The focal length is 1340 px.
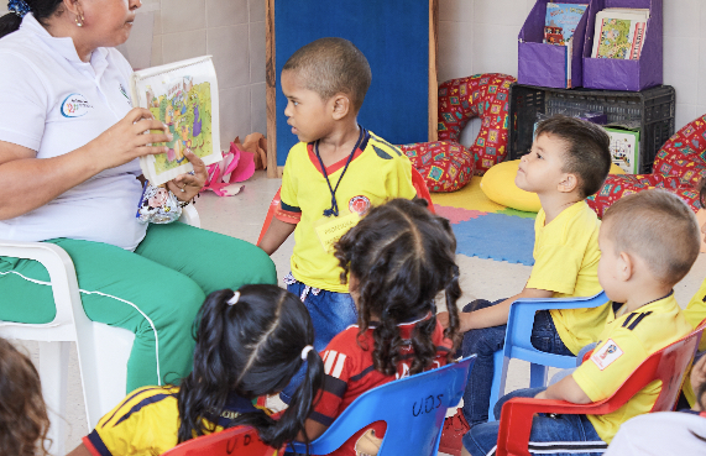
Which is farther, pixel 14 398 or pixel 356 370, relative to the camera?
pixel 356 370

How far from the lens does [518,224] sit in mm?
5636

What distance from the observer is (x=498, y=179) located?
5.99 metres

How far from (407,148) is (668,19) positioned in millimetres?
1383

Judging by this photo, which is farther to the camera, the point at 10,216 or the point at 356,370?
the point at 10,216

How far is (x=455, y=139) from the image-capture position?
268 inches

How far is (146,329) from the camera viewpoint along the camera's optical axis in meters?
2.71

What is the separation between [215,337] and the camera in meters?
2.06

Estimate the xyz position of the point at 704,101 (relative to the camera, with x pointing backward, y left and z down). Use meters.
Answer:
(-6.29, -1.66, -0.60)

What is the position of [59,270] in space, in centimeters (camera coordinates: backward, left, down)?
(-276, 60, 9)

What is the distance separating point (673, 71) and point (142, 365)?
4257 mm

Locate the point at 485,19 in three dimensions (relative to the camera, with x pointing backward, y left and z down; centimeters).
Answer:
(-685, -68, -107)

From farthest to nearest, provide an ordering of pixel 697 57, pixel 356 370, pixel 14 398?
pixel 697 57, pixel 356 370, pixel 14 398

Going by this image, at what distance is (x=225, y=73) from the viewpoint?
6.80 meters

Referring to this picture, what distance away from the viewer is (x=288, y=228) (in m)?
3.12

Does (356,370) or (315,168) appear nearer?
(356,370)

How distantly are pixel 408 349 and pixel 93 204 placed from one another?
3.00 feet

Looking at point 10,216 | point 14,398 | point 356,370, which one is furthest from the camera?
point 10,216

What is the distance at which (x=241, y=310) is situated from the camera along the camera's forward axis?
2.06 m

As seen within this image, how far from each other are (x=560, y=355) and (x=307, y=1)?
384cm

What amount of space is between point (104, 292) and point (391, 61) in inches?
155

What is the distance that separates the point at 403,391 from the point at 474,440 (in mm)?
429

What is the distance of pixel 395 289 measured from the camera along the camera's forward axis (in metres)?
2.33
